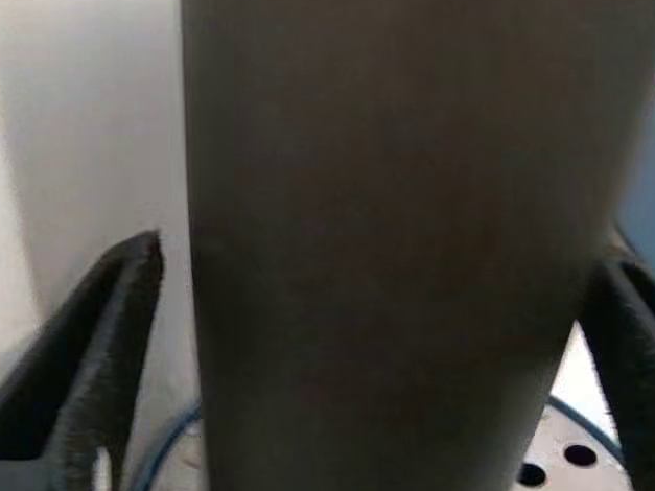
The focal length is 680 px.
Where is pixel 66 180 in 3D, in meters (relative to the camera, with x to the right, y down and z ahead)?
(-0.048, -0.012, 0.122)

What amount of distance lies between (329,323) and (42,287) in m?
0.05

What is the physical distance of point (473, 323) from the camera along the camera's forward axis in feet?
0.34

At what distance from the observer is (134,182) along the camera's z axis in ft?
0.49

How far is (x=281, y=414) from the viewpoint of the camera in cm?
11.4

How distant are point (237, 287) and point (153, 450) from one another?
64 mm

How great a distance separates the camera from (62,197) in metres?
0.12

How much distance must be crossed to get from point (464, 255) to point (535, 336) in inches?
0.94

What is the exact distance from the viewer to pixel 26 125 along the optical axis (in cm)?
10.9

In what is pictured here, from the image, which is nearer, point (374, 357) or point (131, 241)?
point (374, 357)

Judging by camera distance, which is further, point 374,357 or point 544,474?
point 544,474

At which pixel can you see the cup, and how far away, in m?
(406,265), 0.096 m

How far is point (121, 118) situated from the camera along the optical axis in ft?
0.46

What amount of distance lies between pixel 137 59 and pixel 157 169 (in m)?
0.03

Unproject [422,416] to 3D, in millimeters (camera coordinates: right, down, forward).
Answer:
(15, 28, 110)

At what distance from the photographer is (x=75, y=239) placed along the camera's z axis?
126 millimetres

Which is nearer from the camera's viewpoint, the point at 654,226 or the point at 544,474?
the point at 544,474

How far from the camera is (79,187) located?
5.02 inches
